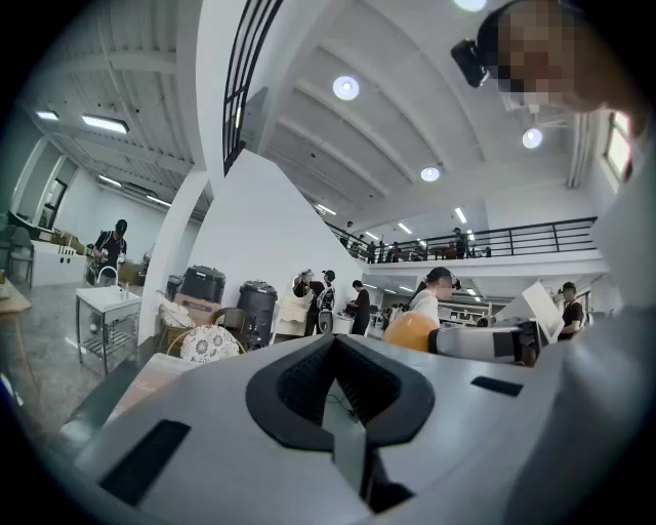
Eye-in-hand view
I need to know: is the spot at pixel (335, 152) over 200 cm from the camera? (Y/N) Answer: Y
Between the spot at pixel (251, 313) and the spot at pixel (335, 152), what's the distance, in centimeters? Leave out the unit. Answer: 533
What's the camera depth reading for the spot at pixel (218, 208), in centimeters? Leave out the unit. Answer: 232
